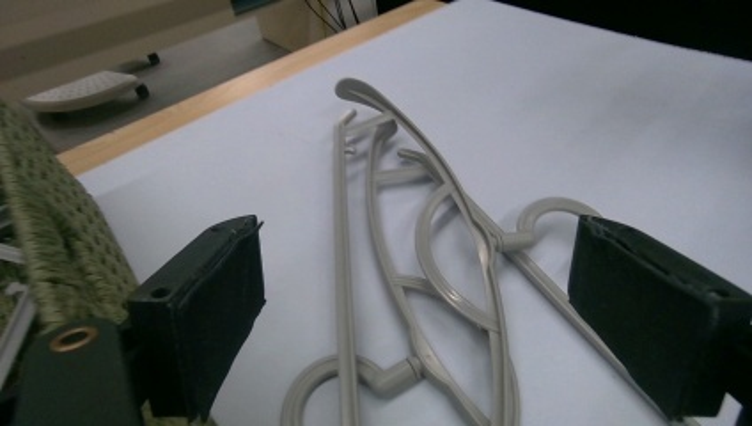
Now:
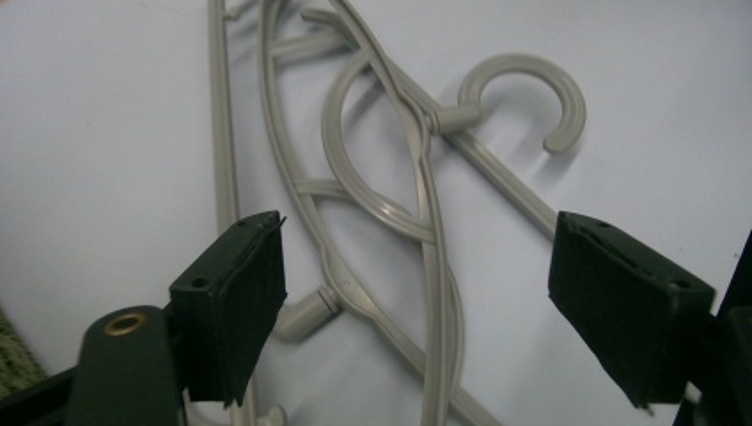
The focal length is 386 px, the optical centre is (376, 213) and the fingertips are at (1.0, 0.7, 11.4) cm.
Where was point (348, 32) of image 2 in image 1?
[434, 169]
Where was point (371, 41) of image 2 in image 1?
[452, 178]
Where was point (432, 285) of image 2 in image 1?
[497, 365]
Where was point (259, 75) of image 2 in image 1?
[365, 192]
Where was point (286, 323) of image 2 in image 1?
[381, 381]
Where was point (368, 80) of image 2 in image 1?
[445, 205]
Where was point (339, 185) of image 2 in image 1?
[424, 278]
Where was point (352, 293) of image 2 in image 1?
[432, 364]
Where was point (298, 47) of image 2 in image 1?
[392, 175]
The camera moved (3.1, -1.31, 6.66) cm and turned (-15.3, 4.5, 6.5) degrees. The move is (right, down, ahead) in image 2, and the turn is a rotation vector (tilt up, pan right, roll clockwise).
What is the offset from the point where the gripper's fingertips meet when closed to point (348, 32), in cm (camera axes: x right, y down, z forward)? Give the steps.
Match in image 1: (434, 169)
Lens distortion: small
Corrected for the turn = (434, 169) rotated by (15.3, -4.5, -6.5) degrees = (394, 54)
Shift in x = 394 - 348 = 46 px
Pixels from centre = 394 - 376 = 18 px
Depth = (focal length * move right - pixels from centre * move ahead) / shift = (386 * 3.1 - 18 * 6.66) / 46 = (1196.6 - 119.88) / 46 = 1076.72 / 46 = 23.4 cm
Right of the camera = (x - centre x) * depth / focal length = (348 - 376) * 23.4 / 386 = -1.7 cm
Down from the camera = (y - centre y) * depth / focal length = (32 - 213) * 23.4 / 386 = -11.0 cm
From the fingertips = (right, down, depth) - fingertips = (-1.7, -11.0, 23.4) - (1.0, 0.7, 11.4) = (-2.7, -11.7, 12.0) cm
Would closing now pinch that exact spot? no
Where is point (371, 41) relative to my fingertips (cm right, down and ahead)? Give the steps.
Match in image 1: (452, 178)
Lens distortion: small
Corrected for the turn = (452, 178) rotated by (15.3, -4.5, -6.5) degrees = (414, 63)
Shift in x = 414 - 371 = 43 px
Pixels from centre = 414 - 376 = 38 px
Depth = (focal length * move right - pixels from centre * move ahead) / shift = (386 * 3.1 - 38 * 6.66) / 43 = (1196.6 - 253.08) / 43 = 943.52 / 43 = 21.9 cm
Right of the camera = (x - centre x) * depth / focal length = (371 - 376) * 21.9 / 386 = -0.3 cm
Down from the camera = (y - centre y) * depth / focal length = (41 - 213) * 21.9 / 386 = -9.8 cm
From the fingertips = (right, down, depth) - fingertips = (-0.3, -9.8, 21.9) - (1.0, 0.7, 11.4) = (-1.3, -10.5, 10.5) cm
Would closing now pinch that exact spot? no
